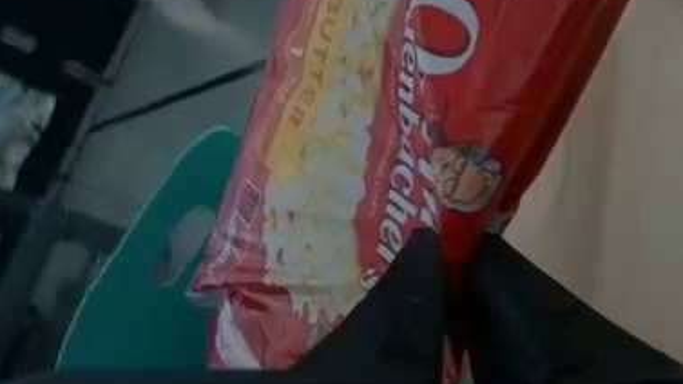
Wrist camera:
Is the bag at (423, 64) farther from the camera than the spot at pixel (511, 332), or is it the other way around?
The bag at (423, 64).
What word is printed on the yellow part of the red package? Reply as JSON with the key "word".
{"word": "BUTTER"}
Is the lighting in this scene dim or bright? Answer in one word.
Dim
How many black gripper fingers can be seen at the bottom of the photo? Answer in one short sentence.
There are two black gripper fingers.
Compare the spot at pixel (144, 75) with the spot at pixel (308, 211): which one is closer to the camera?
The spot at pixel (308, 211).
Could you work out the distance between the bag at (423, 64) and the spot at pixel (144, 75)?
Roughly 4407mm.
